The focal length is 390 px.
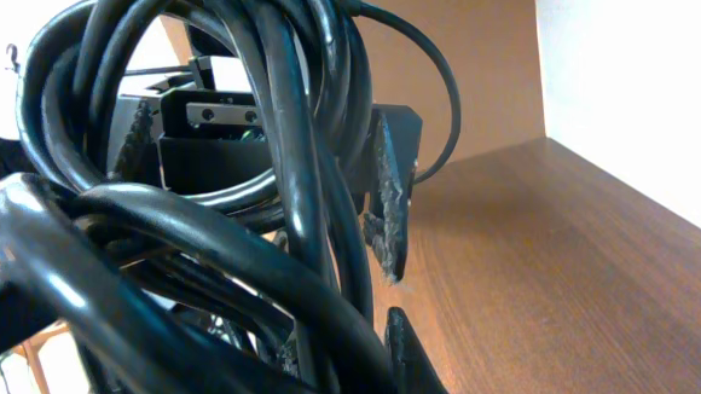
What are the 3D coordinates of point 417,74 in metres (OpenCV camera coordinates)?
(0.160, -0.292, 0.928)

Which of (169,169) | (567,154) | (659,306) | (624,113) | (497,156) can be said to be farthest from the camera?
(497,156)

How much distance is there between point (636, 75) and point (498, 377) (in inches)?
21.39

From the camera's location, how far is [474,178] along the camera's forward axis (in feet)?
3.04

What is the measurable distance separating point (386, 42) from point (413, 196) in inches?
14.20

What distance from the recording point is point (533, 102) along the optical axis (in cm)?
97.4

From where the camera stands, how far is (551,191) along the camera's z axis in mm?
788

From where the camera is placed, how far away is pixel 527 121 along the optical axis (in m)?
0.99

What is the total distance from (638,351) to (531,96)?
0.68 metres

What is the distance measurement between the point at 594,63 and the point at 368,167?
752mm

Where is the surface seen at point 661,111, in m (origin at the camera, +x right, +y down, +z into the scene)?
(0.493, -0.135, 0.608)

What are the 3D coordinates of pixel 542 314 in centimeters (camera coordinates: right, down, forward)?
(26.3, 16.2, 53.3)

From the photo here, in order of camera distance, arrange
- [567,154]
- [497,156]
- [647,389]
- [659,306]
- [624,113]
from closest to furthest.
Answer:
1. [647,389]
2. [659,306]
3. [624,113]
4. [567,154]
5. [497,156]

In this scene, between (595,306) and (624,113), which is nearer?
(595,306)

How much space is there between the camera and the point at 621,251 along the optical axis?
0.59m

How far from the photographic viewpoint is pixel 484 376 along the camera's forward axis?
478 millimetres

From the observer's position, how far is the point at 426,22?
0.88 meters

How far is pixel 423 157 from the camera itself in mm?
1017

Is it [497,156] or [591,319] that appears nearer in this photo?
[591,319]

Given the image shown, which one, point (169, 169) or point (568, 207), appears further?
point (568, 207)

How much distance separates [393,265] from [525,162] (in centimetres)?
89.1

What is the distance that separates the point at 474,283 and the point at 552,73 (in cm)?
57.9

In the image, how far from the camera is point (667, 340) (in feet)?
1.48
